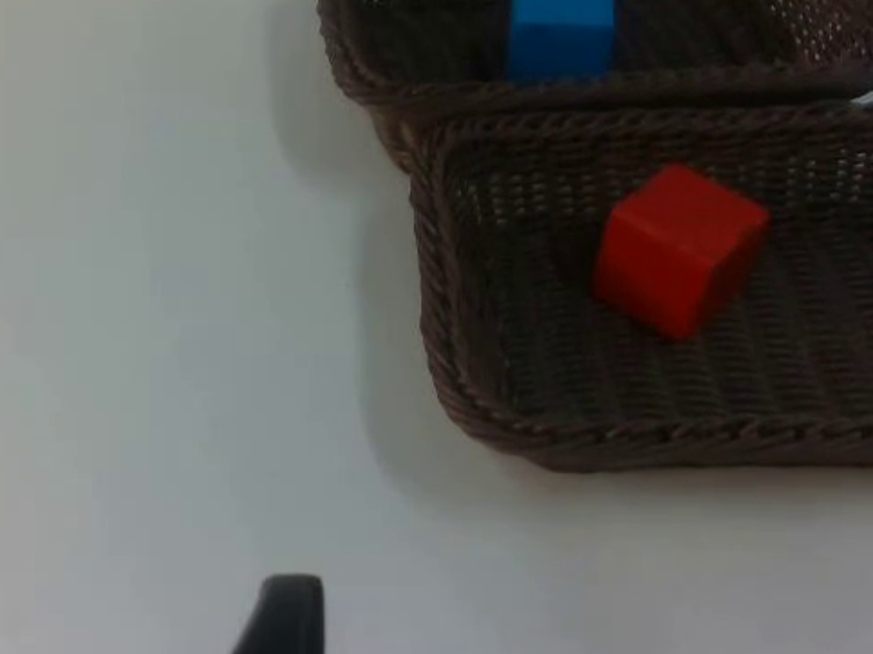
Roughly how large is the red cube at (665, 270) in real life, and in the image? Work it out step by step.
Actual size ~ 6.6 cm
Opposite edges: (639, 318), (713, 182)
Size in pixels = sqrt((713 - 639)**2 + (318 - 182)**2) = 155 px
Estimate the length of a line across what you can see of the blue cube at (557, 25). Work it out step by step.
Actual size ~ 5.0 cm
Opposite edges: (510, 25), (613, 25)
Size in pixels = 613 - 510 = 103 px
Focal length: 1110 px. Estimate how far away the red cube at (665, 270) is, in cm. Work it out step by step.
Depth = focal length * actual size / size in pixels = 1110 * 6.6 / 155 = 47.3 cm
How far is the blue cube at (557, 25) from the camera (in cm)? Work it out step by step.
Depth = focal length * actual size / size in pixels = 1110 * 5.0 / 103 = 53.9 cm
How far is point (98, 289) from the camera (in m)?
0.540
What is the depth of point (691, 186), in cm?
48.4
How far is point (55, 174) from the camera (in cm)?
59.7
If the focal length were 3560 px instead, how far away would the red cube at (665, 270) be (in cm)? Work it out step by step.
Depth = focal length * actual size / size in pixels = 3560 * 6.6 / 155 = 151.6 cm
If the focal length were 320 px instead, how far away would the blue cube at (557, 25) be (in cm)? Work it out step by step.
Depth = focal length * actual size / size in pixels = 320 * 5.0 / 103 = 15.5 cm
